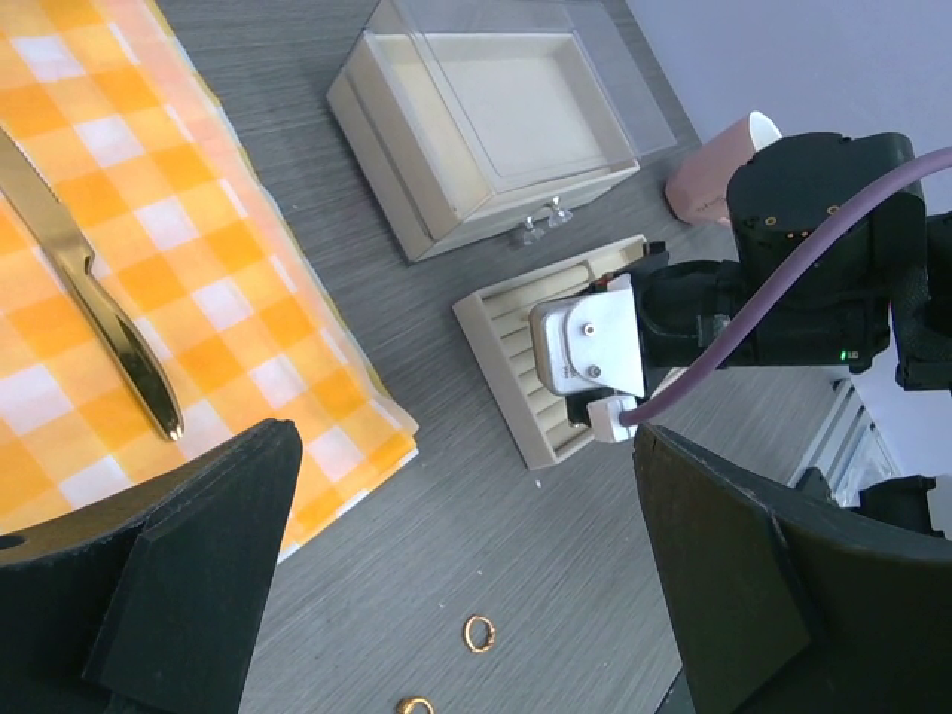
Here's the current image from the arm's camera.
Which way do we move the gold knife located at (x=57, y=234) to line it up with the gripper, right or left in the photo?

right

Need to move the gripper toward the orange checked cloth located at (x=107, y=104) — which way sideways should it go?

left

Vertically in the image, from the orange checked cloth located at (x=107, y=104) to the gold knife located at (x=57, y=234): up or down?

down

